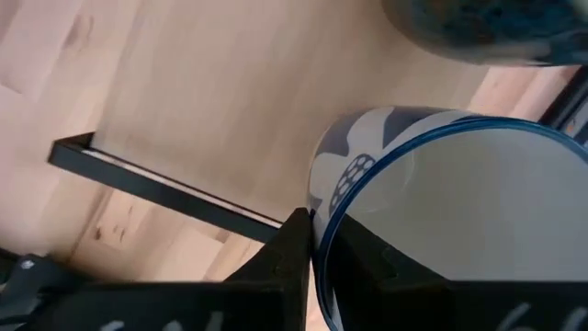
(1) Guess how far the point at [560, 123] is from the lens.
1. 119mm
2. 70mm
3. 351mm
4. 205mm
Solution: 3
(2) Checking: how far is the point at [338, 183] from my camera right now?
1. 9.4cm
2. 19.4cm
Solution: 1
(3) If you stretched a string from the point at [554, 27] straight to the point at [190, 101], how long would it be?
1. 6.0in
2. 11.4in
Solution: 1
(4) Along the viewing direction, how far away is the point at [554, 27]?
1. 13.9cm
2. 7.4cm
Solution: 2
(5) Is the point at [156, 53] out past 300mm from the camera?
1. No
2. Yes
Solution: 1
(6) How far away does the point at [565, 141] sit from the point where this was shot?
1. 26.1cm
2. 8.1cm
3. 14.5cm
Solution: 2
